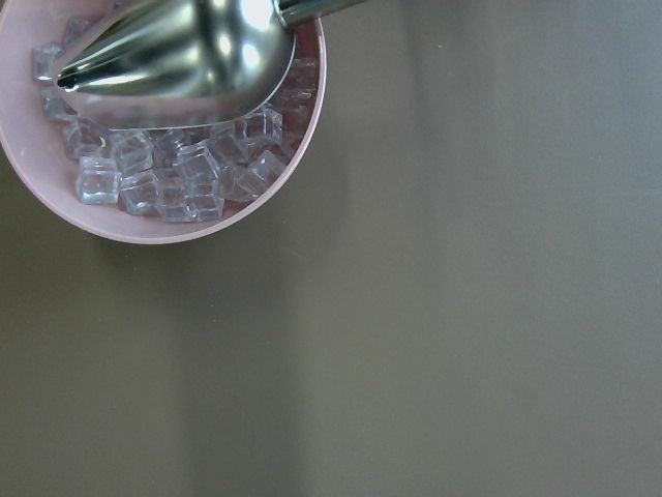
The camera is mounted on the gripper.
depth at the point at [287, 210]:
366 mm
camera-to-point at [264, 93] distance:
276 mm
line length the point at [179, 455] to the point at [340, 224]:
217 mm
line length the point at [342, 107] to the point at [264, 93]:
102 mm
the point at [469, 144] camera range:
358 mm
